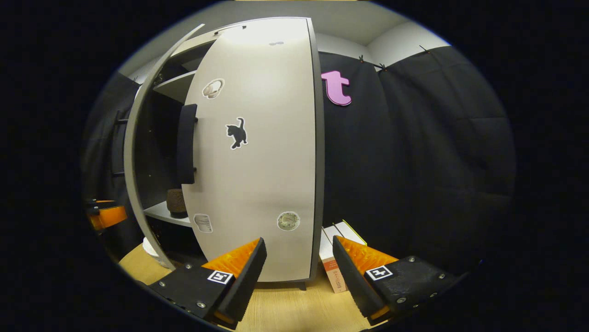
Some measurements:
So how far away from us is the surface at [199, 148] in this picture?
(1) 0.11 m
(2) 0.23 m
(2) 0.23 m
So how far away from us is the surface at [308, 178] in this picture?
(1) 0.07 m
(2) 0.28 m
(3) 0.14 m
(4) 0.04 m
(2) 0.28 m
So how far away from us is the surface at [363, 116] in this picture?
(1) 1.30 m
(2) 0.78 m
(2) 0.78 m
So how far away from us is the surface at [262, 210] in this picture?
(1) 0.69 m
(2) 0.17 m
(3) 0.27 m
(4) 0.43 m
(3) 0.27 m
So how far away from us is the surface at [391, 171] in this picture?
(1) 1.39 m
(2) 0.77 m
(2) 0.77 m
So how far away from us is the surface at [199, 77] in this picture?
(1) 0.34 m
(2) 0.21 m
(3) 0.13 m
(2) 0.21 m
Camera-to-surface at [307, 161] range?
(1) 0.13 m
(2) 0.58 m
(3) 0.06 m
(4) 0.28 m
(4) 0.28 m
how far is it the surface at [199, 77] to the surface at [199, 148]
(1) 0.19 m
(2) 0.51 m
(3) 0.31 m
(1) 0.19 m
